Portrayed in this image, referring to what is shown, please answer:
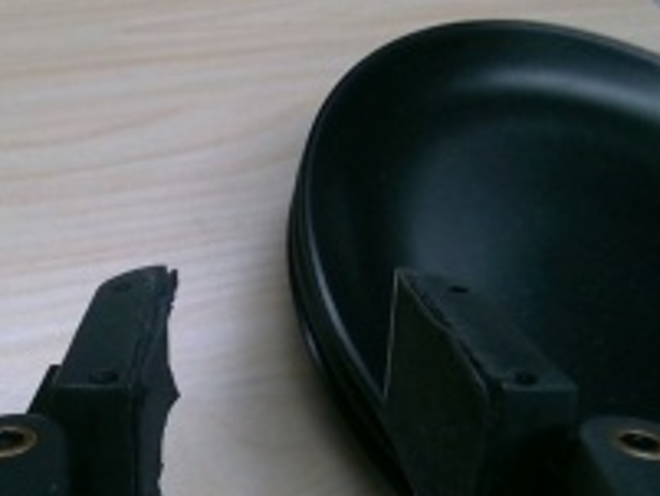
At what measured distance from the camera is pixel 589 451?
2.77 inches

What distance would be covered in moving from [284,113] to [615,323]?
143 mm

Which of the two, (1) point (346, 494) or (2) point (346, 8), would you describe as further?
(2) point (346, 8)

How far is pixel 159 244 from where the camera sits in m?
0.236

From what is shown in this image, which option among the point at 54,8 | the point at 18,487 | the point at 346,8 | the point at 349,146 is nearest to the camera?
the point at 18,487

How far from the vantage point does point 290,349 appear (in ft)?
0.745

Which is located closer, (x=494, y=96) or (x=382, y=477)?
(x=382, y=477)

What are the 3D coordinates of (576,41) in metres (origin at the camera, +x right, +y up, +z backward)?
(0.089, 0.076, -0.284)

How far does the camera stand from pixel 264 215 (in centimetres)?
25.7

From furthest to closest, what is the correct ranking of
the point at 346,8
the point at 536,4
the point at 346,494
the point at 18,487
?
1. the point at 536,4
2. the point at 346,8
3. the point at 346,494
4. the point at 18,487

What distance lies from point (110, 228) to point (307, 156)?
0.072 metres

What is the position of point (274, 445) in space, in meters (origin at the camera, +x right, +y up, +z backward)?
(-0.017, -0.058, -0.207)

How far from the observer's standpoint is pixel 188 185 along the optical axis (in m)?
0.254

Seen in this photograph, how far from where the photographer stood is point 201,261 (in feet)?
0.777

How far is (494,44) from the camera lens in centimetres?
27.5

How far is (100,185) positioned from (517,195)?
14.7cm

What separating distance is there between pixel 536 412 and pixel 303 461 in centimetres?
14.2

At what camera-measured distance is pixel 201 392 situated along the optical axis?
0.209 m

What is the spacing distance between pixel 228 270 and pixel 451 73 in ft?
0.354

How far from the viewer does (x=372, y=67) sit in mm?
245

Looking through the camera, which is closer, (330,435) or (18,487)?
(18,487)

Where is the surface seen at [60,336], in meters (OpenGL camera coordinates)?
(-0.081, -0.027, -0.205)

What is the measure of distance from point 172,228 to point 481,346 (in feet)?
0.571
